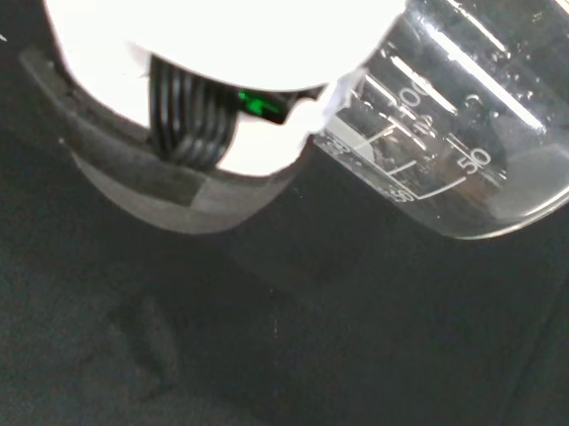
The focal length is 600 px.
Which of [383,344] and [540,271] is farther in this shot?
[540,271]

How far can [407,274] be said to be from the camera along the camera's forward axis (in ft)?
1.06

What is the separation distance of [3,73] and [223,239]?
4.48 inches

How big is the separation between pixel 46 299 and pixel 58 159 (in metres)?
0.06

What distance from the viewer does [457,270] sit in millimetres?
334

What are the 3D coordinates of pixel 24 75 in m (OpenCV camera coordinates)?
(-0.105, -0.055, 0.248)

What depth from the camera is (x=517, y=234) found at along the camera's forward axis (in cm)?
35.0

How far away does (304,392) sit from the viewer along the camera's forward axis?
0.988 ft

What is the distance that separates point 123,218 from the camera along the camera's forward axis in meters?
0.27

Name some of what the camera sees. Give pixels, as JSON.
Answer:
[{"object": "handheld beaker", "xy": [484, 110]}]

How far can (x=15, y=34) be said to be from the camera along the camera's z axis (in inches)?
9.71

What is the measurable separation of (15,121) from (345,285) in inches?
6.66

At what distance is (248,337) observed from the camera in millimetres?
289

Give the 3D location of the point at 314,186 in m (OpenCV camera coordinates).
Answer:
(0.015, -0.013, 0.300)

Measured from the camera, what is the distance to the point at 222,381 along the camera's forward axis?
285 millimetres

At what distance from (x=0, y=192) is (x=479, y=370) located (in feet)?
0.86

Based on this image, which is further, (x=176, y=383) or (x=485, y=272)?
(x=485, y=272)

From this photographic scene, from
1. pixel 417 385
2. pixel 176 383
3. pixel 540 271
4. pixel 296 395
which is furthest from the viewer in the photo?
pixel 540 271
